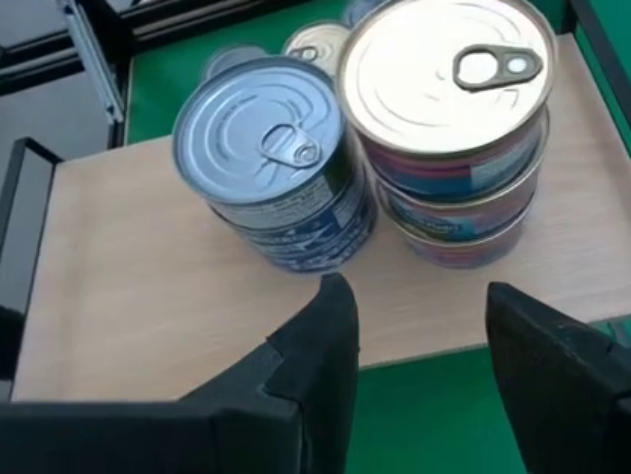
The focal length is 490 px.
The blue-and-red labelled tin at x=450, y=221 stays where it is. Does the blue-labelled can at x=265, y=158 need to be moved left or right to reach it?
=> Right.
is the blue-labelled can at x=265, y=158 more than 9 cm across
True or false?
=> False.
